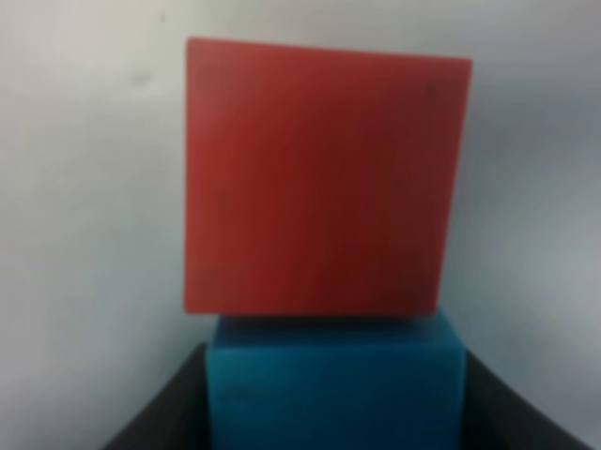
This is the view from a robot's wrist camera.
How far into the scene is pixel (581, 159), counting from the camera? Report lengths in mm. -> Somewhere near 131 millimeters.
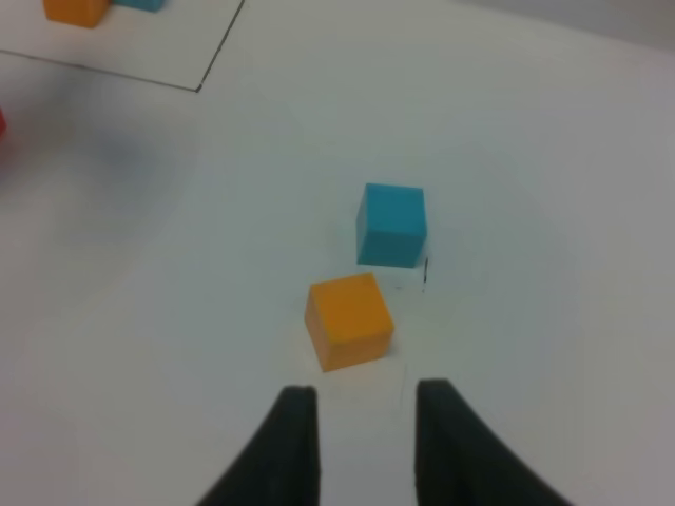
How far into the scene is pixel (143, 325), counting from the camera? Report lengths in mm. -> Somewhere near 392 millimeters.
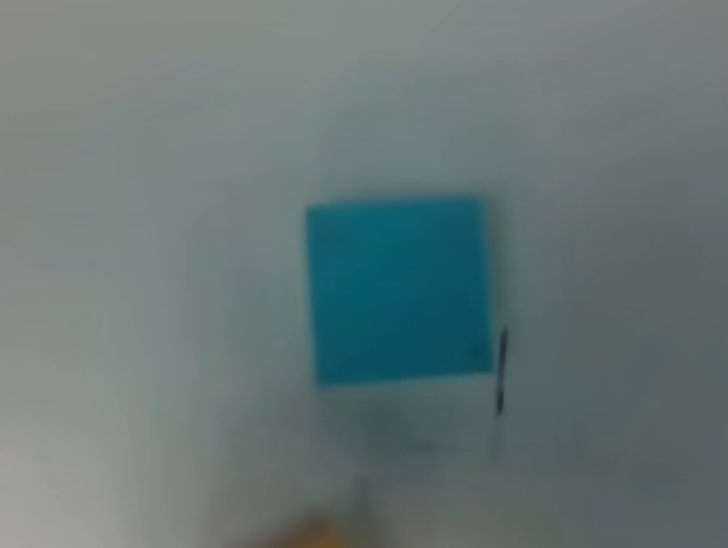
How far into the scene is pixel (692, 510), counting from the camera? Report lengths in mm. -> Somewhere near 309 millimeters.
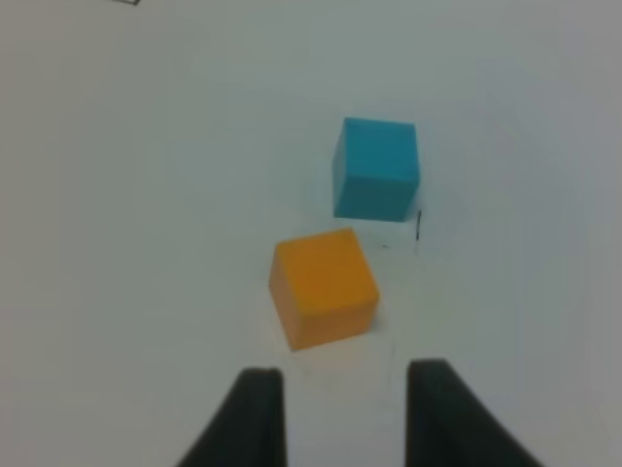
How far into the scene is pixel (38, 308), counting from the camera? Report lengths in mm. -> Somewhere near 385 millimeters.
